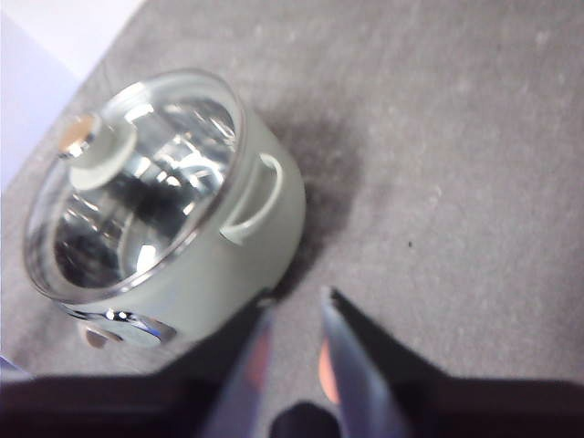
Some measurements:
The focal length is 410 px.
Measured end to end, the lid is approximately 0.232 m.
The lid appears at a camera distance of 0.439 m.
